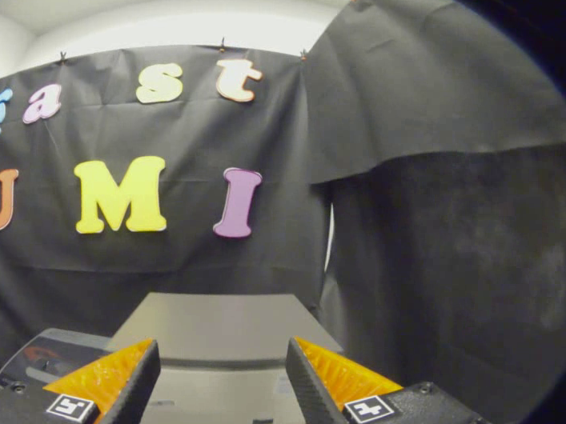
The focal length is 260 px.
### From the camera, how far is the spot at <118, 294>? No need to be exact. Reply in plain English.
The distance from the camera to the spot at <118, 294> is 78 cm.

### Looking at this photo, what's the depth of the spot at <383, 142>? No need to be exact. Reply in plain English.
The z-distance from the camera to the spot at <383, 142> is 54 cm.

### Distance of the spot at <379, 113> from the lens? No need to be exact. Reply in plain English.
The z-distance from the camera to the spot at <379, 113> is 54 cm.

